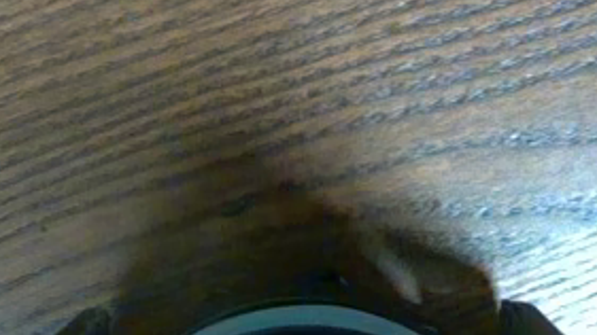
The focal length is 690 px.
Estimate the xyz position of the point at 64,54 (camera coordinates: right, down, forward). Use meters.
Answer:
(-0.034, -0.016, 0.097)

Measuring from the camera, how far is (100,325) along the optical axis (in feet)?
0.304

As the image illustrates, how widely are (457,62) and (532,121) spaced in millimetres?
14

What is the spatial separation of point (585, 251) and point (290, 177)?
0.145 ft

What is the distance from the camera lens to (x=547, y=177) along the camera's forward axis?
0.101 metres

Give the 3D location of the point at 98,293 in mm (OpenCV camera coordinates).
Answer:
(-29, 18, 101)

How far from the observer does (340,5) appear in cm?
9.7

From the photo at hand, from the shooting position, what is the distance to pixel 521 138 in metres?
0.100

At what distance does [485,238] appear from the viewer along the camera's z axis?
0.333 ft

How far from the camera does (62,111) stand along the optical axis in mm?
98

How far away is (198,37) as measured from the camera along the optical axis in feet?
0.319

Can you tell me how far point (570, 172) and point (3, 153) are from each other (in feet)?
0.268

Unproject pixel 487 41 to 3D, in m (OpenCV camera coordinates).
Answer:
(0.027, -0.018, 0.098)

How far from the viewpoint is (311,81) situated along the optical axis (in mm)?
99

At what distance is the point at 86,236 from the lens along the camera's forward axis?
100 mm

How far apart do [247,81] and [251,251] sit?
0.024m

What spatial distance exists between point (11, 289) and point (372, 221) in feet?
0.175
